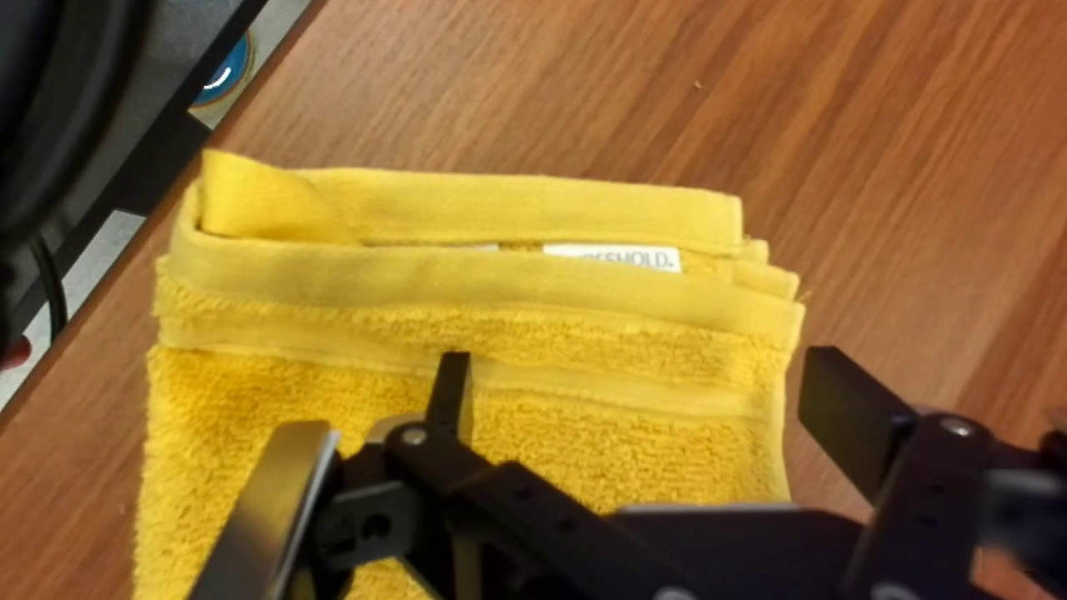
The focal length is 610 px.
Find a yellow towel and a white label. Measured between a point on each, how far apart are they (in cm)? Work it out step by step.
Yellow towel: pixel (317, 297), depth ≈ 15.8 cm
White label: pixel (653, 257), depth ≈ 17.3 cm
Difference across the image ≈ 9.0 cm
Depth difference = 17.3 - 15.8 = 1.5 cm
Distance = √(difference across the image² + depth difference²) = √(9.0² + 1.5²) = 9.1 cm
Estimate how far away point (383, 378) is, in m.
0.163
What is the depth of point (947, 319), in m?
0.222
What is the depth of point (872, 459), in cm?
13.0
